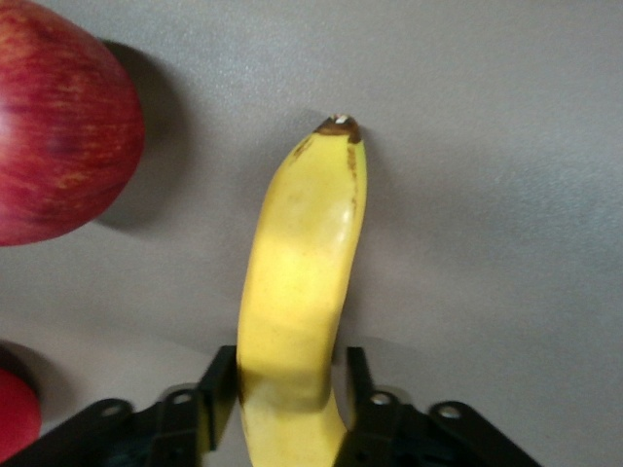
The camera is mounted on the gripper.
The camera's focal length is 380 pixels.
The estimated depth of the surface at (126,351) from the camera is 7.2in.
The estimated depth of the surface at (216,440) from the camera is 5.0in.
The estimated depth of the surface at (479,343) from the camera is 6.4in.
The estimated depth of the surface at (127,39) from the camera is 5.6in.
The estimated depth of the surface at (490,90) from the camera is 5.4in.
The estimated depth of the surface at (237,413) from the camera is 7.3in.
